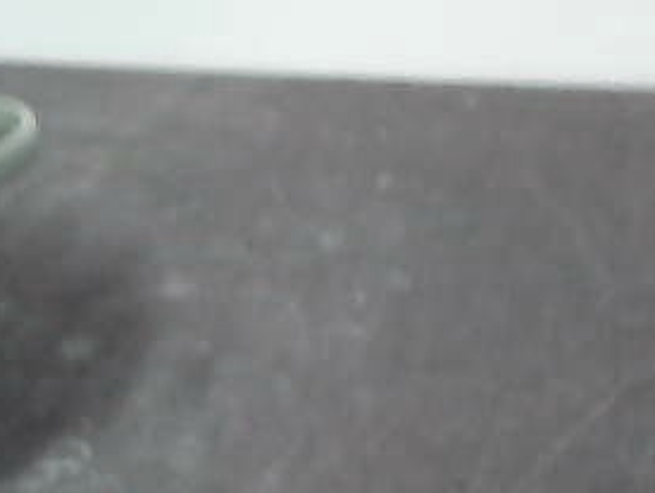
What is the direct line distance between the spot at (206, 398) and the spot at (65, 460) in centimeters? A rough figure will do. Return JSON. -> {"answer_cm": 6}
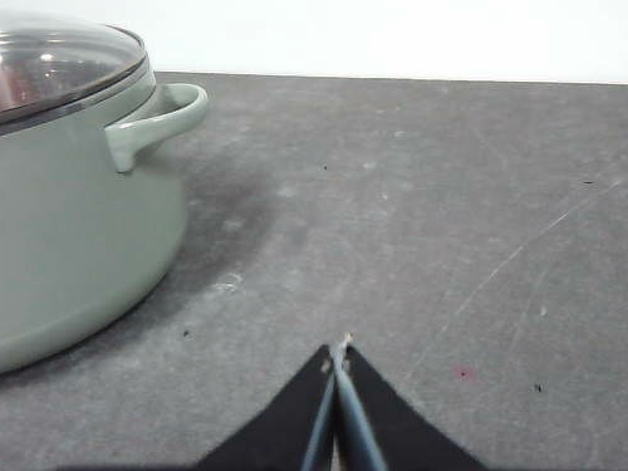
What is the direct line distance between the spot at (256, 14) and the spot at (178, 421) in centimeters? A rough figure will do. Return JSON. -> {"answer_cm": 62}
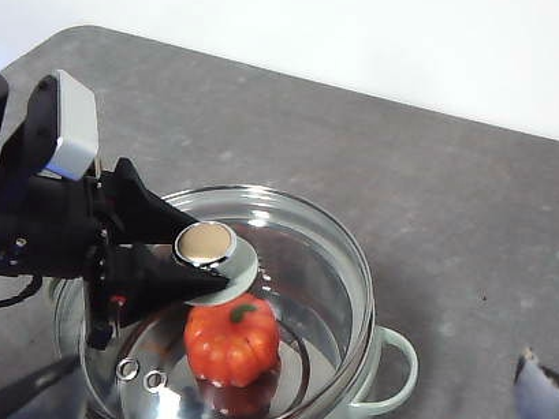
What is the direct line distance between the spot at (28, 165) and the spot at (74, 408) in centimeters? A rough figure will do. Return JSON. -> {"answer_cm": 24}
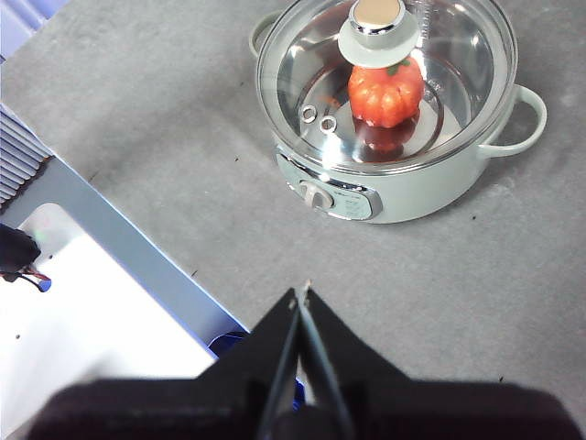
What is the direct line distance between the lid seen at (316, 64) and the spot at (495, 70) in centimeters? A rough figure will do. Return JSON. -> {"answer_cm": 20}
